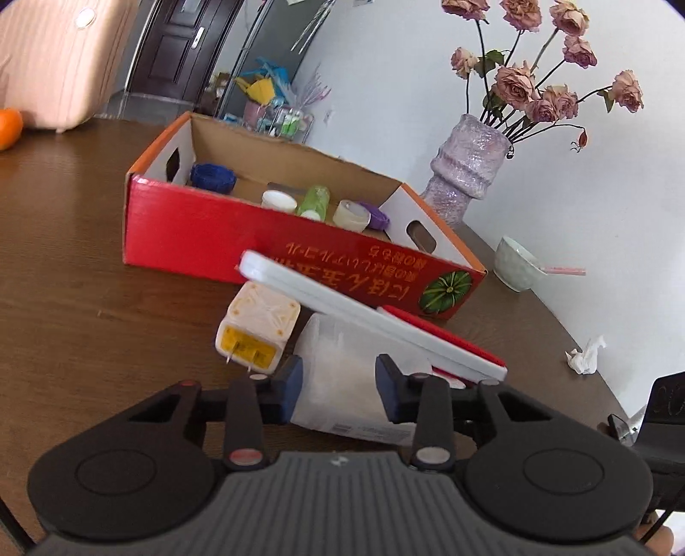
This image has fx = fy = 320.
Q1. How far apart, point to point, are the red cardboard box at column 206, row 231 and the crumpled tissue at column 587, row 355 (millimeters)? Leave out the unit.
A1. 575

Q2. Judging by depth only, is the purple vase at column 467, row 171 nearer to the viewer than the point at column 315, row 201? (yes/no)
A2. no

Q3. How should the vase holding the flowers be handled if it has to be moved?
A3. Hold it firmly by its body and keep it upright so that the flowers don't tip it over.

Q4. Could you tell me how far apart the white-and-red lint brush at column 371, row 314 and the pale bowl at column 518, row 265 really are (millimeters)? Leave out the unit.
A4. 438

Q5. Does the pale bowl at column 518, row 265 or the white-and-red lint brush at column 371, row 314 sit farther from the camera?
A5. pale bowl

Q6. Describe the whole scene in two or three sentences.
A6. A black gripper reaches over a dark brown table toward a translucent white container with a long white object leaning across it. Behind it is an open red cardboard box holding several small items, with a vase of dusty pink flowers, a pale bowl and a crumpled tissue off to the right. A pink suitcase-like object and a dark door are visible at the upper left.

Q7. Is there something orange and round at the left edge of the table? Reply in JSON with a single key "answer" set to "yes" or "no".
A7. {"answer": "yes"}

